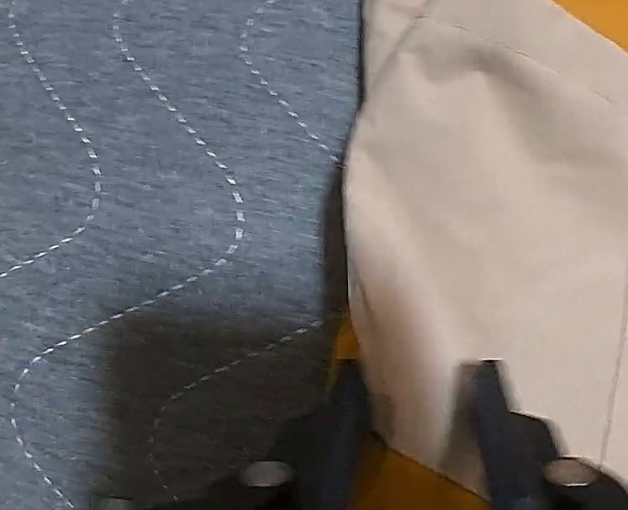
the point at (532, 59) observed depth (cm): 14.2
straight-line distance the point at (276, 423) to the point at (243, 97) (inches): 4.1
